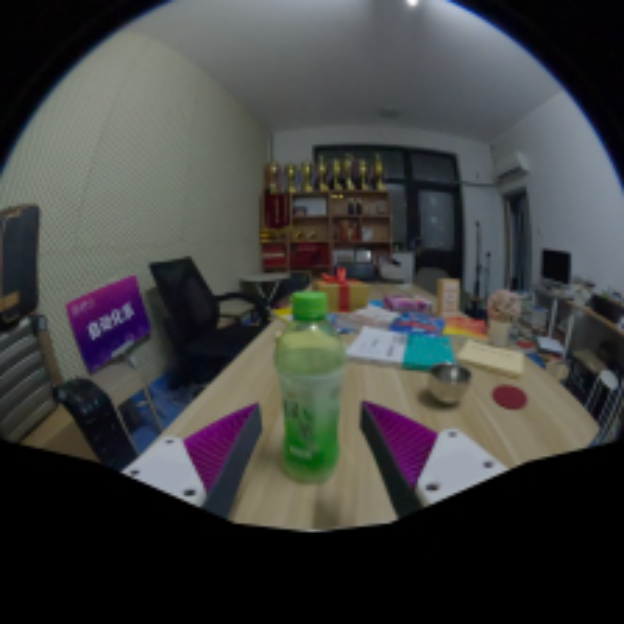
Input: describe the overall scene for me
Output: It's an office or meeting room seen through a fisheye lens, with a gripper's two purple-padded fingers in the foreground. A long wood-top table holds assorted items, and there are chairs and a purple sign to the left. Shelving and dark-framed glass panels are at the back, with a desk area on the right.
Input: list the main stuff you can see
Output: A capped drink bottle, a metal bowl, books and papers, a ribboned box, office chairs, shelves with trophies on top, and a monitor.
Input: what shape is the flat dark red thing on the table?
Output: It's a flat round disc.
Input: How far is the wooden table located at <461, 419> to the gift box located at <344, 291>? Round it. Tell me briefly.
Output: 0.6 m or so.
